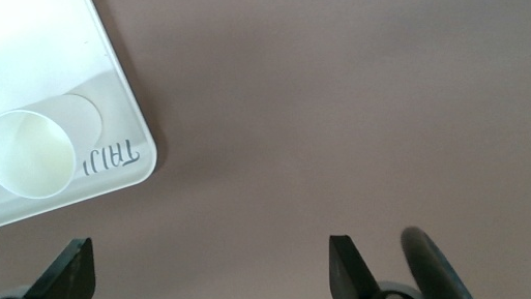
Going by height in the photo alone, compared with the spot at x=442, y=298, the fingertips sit higher.
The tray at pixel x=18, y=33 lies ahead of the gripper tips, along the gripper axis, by 22.0 centimeters.
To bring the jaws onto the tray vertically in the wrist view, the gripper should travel 9.4 centimeters up.
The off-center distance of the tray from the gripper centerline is 19.1 centimeters left.
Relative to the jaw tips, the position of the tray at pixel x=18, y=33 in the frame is higher.
